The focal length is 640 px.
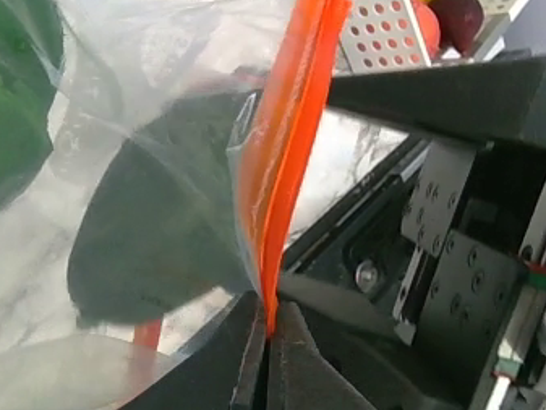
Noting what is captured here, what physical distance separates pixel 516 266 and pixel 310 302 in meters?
0.069

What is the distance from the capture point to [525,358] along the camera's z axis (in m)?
0.156

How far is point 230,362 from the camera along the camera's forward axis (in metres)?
0.100

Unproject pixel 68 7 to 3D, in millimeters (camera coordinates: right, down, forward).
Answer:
(-118, -114, 376)

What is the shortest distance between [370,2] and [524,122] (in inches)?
14.30

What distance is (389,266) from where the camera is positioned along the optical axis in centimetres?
59.7

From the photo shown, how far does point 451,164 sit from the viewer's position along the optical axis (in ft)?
0.708

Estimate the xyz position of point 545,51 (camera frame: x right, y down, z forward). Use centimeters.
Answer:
(32.9, -18.5, 76.1)

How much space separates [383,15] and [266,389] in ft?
1.428

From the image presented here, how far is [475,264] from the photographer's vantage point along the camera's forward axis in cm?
17.5

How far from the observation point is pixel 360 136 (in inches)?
22.39

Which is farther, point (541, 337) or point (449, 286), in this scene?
point (449, 286)

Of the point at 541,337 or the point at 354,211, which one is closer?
the point at 541,337

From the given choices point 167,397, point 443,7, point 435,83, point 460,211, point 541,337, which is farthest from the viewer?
point 443,7

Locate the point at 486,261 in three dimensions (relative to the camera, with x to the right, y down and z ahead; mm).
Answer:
(58, 15, 169)

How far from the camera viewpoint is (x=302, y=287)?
219mm

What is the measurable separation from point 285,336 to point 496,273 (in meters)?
0.074

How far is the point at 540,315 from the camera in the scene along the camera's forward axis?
0.154m

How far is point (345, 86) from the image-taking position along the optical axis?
202 mm

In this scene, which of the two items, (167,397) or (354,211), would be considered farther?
(354,211)

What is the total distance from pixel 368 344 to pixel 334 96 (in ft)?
0.258

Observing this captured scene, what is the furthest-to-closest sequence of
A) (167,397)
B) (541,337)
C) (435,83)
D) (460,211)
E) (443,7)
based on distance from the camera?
(443,7) → (460,211) → (435,83) → (541,337) → (167,397)

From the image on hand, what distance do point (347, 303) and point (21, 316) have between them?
0.234 m
